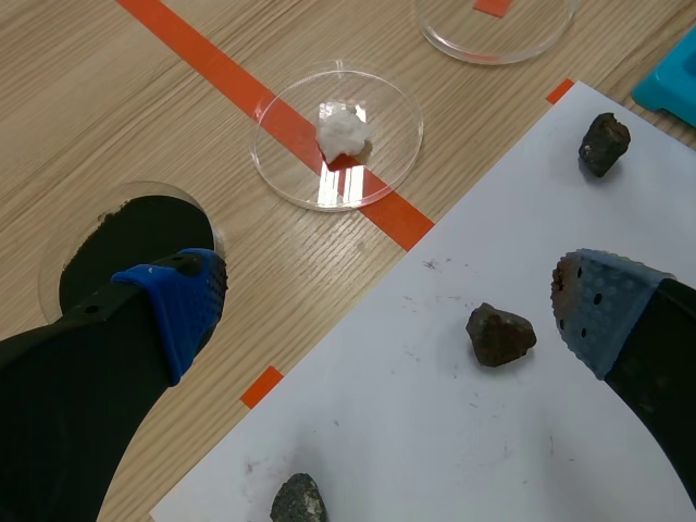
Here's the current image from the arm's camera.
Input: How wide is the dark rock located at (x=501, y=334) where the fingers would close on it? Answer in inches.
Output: I'd put it at 0.9 in.
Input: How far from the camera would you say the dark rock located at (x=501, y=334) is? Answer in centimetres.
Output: Looks like 16.7 cm.
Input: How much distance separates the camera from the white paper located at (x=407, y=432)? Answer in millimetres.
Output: Depth: 176 mm.
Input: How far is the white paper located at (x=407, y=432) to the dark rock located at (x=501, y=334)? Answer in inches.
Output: It's about 2.2 in.
